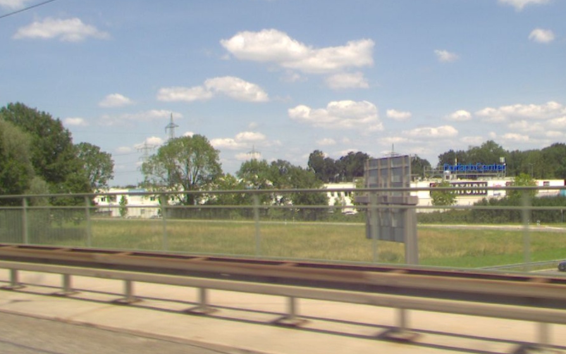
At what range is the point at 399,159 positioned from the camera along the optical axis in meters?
31.5

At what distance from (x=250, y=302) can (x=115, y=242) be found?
6556mm

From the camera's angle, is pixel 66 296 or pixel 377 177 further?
pixel 377 177

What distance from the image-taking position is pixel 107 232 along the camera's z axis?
1396 centimetres

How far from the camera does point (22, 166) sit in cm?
7560

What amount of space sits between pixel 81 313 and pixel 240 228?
422 cm

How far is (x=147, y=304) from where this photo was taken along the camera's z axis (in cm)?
819

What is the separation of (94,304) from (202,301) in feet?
5.79

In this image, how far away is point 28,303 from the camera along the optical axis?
8629 millimetres

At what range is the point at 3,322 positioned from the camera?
7.69 m

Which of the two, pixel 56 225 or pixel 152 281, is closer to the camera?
pixel 152 281

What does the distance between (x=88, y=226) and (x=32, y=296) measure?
5.18 metres

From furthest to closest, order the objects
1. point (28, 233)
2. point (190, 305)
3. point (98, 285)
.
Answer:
point (28, 233) → point (98, 285) → point (190, 305)

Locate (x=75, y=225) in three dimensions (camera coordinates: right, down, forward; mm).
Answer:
(-4670, 1053, 14653)

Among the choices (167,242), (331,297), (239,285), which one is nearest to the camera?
(331,297)

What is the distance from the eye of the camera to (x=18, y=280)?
32.8 ft

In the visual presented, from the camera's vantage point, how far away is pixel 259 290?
644cm

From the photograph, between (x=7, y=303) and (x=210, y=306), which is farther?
(x=7, y=303)

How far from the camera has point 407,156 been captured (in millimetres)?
30802

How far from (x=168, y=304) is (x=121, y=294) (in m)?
1.21

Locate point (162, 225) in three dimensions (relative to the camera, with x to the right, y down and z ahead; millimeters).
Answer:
(-2365, 939, 12710)

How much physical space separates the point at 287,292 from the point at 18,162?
7481 cm

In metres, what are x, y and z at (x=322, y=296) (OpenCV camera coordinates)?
(0.39, 1.10, 5.94)
